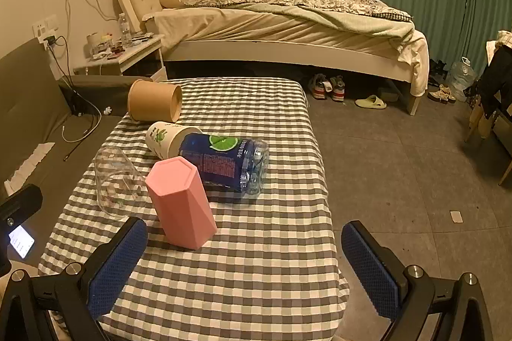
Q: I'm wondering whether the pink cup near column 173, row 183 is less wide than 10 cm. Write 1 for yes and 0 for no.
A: 1
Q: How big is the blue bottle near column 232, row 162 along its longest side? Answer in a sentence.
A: The actual length of the blue bottle near column 232, row 162 is close to 11.1 cm.
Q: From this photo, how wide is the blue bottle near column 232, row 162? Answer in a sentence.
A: To fit around the blue bottle near column 232, row 162, the fingers should spread 6.1 cm.
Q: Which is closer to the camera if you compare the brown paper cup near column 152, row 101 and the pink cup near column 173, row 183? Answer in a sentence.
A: Of the brown paper cup near column 152, row 101 and the pink cup near column 173, row 183, the camera is closer to the pink cup.
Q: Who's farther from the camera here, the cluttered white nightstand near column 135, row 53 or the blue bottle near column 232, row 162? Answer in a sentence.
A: Given the cluttered white nightstand near column 135, row 53 and the blue bottle near column 232, row 162, the farther one from the lens is the cluttered white nightstand.
